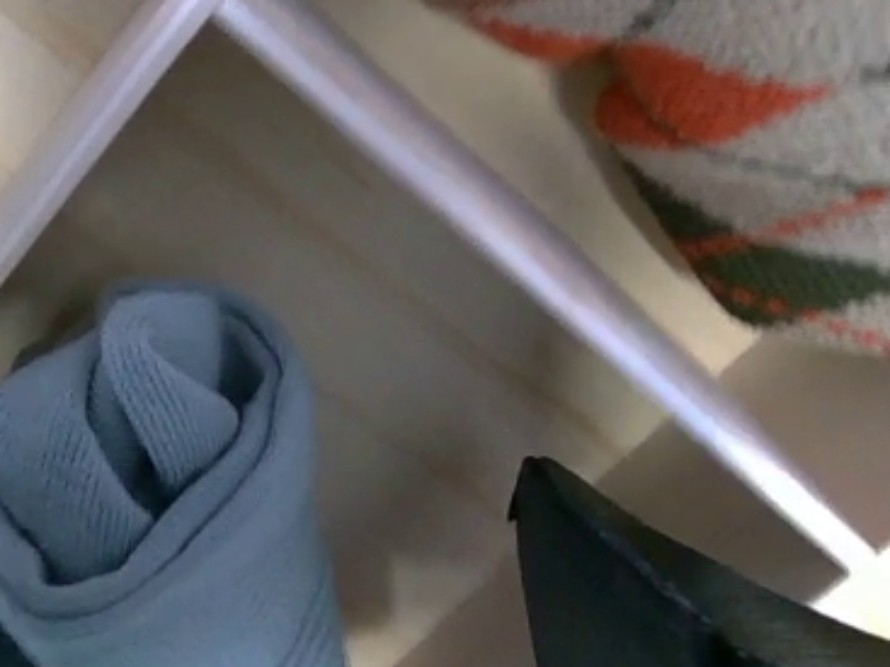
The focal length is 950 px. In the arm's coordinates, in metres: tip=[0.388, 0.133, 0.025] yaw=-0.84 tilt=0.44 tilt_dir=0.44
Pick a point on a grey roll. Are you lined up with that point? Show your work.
Grey roll: at (144, 529)
Where the gripper would land: (293, 473)
Error right in the picture ~ -0.019 m
Error up in the picture ~ 0.021 m (measured in the arm's xy plane; from this camera angle, the point appears below the landing spot)
Picture right, in the arm's axes = (cos(yaw), sin(yaw)) = (cos(-0.84), sin(-0.84)) = (0.667, -0.745)
Picture up, in the arm's axes = (-sin(yaw), cos(yaw)) = (0.745, 0.667)
Move = error right * picture right + error up * picture up = -0.019 * (0.667, -0.745) + 0.021 * (0.745, 0.667) = (0.003, 0.028) m
New position = tip + move = (0.388, 0.133) + (0.003, 0.028) = (0.391, 0.161) m
Length of the move = sqrt(0.003**2 + 0.028**2) = 0.028 m
Lined up (within 0.02 m)? 0.028 >= 0.02, so no
